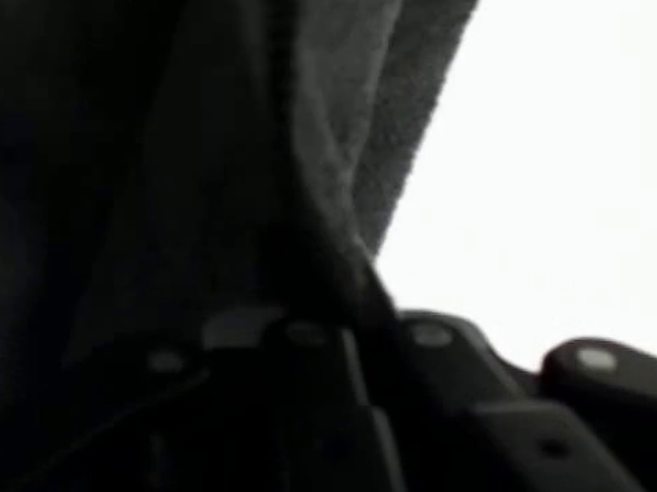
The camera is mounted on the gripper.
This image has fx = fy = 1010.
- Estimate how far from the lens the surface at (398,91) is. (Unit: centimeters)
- About 22.8 centimeters
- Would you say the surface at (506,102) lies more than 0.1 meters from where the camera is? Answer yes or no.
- Yes
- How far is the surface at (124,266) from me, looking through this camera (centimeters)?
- About 20.0 centimeters
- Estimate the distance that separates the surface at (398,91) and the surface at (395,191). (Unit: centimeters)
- About 2.2 centimeters
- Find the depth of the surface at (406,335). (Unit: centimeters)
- About 13.4 centimeters
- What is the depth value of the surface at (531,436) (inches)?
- About 4.2 inches
